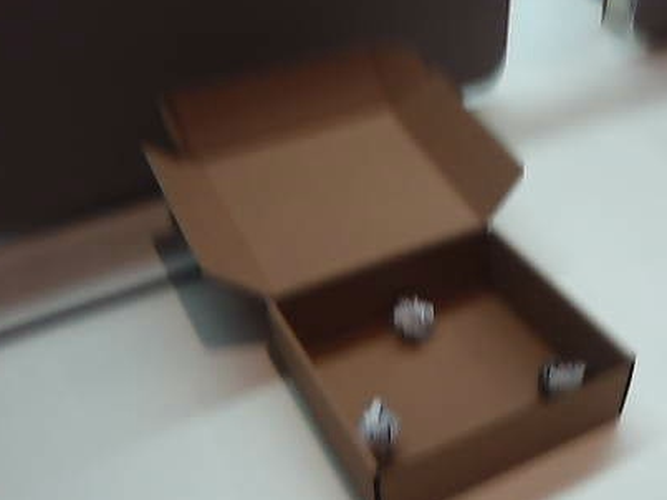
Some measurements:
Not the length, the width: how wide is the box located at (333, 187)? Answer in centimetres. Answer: about 23.6 centimetres
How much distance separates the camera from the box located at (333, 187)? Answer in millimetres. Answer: about 658 millimetres
